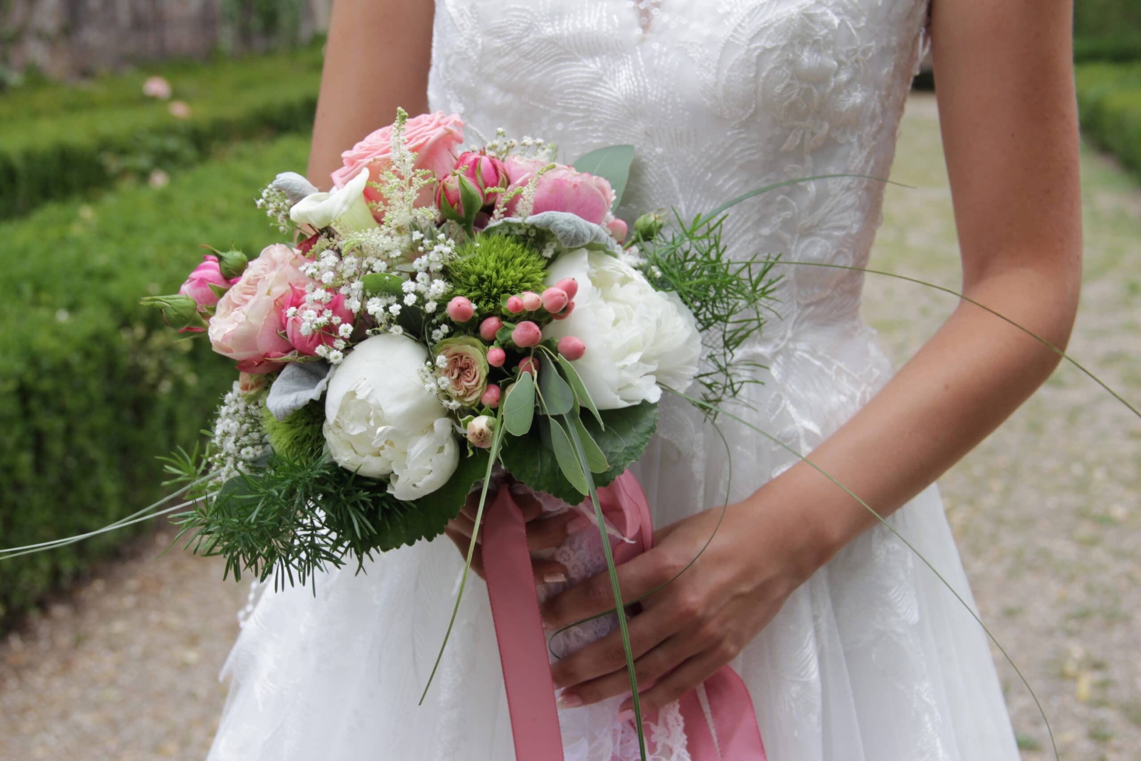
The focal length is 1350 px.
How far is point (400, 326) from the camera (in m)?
0.724
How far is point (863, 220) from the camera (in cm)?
92.8
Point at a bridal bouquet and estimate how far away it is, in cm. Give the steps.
Location: (444, 343)
Endpoints: (170, 462), (718, 234)
Size in pixels = √((718 - 170)² + (462 - 234)²) = 594 px
Actual size ≈ 31.9 cm
Distance from the camera = focal length · actual size / size in pixels = 1350 · 31.9 / 594 = 72.5 cm
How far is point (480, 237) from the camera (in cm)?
72.7
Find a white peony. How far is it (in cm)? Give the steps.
Location: (389, 417)
Endpoints: (357, 345), (424, 494)
Size in pixels = √((424 - 357)² + (494 - 345)²) = 163 px
Actual size ≈ 8.5 cm
Distance from the camera = focal length · actual size / size in pixels = 1350 · 8.5 / 163 = 70.4 cm
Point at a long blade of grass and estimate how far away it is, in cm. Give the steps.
Location: (471, 549)
Endpoints: (421, 704), (501, 410)
Size in pixels = √((501 - 421)² + (704 - 410)²) = 305 px
Actual size ≈ 15.2 cm
Distance from the camera = focal length · actual size / size in pixels = 1350 · 15.2 / 305 = 67.3 cm
